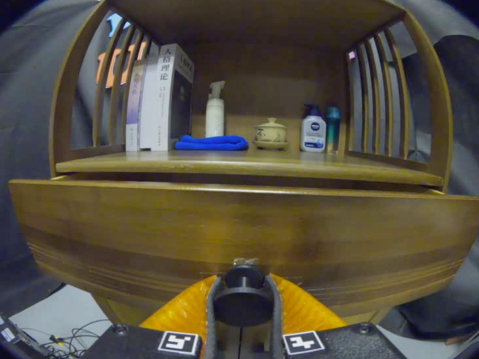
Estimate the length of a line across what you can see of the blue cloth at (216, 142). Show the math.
Actual size ≈ 14.0 cm
Edges: (176, 142), (247, 143)
Apparent size = √((247 - 176)² + (143 - 142)²) = 71 px
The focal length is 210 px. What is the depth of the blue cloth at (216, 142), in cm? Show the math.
Depth = focal length · actual size / apparent size = 210 · 14.0 / 71 = 41.4 cm
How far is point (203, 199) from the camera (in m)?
0.131
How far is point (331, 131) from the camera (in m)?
0.502
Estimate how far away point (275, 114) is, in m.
0.512
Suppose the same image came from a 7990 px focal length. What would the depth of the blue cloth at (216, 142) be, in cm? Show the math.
Depth = focal length · actual size / apparent size = 7990 · 14.0 / 71 = 1575.5 cm
